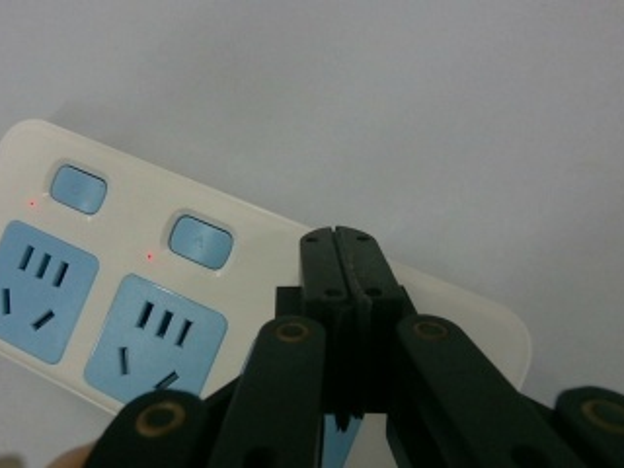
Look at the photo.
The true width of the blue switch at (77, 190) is 1.2 centimeters.
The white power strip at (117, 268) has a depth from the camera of 12.4 centimeters.
